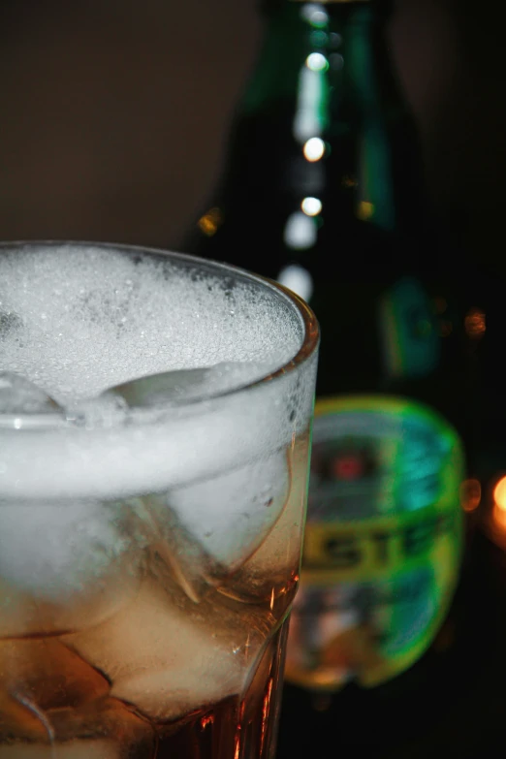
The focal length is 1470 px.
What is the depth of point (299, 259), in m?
0.431
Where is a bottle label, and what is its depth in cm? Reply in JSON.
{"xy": [376, 542], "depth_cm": 42.2}
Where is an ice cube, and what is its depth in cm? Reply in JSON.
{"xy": [175, 649], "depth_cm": 26.1}
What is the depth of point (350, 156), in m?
0.431
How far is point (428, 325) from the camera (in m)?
0.446
